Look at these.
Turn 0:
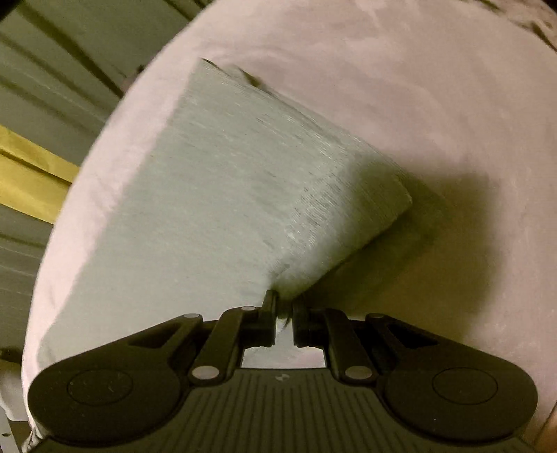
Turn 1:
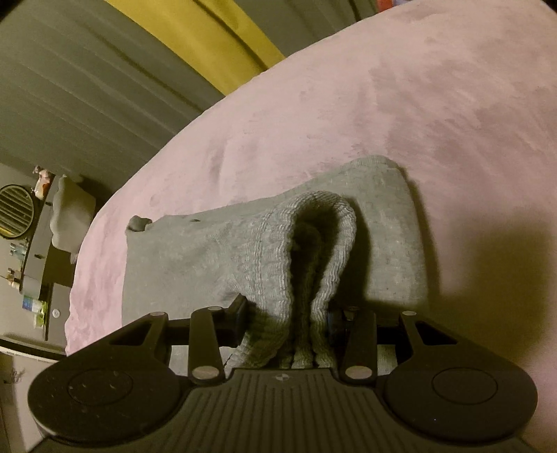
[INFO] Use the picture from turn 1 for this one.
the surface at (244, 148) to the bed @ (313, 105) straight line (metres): 0.104
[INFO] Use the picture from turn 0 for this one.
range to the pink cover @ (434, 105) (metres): 0.147
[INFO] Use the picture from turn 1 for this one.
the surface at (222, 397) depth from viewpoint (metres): 0.048
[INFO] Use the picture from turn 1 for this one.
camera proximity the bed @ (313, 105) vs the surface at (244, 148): bed @ (313, 105)
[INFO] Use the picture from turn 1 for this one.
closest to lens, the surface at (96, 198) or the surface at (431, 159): surface at (431, 159)
